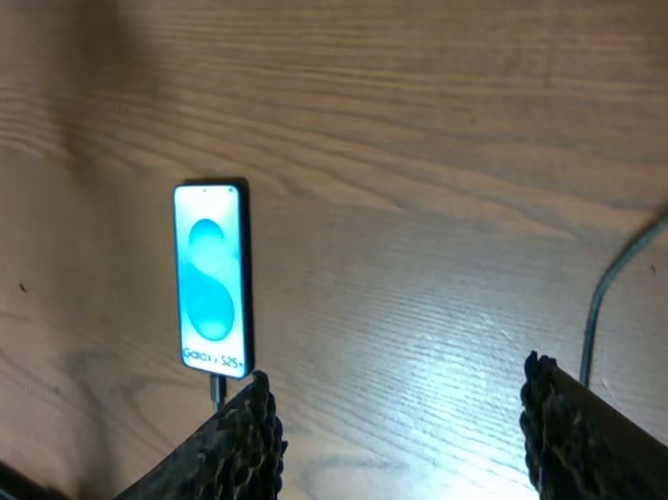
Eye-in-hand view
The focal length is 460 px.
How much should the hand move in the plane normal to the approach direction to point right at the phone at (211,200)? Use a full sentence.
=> Move the gripper 14.0 centimeters to the left and 5.1 centimeters down.
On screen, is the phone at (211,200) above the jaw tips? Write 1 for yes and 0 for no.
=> 1.
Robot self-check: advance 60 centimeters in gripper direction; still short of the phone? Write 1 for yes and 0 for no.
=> 0
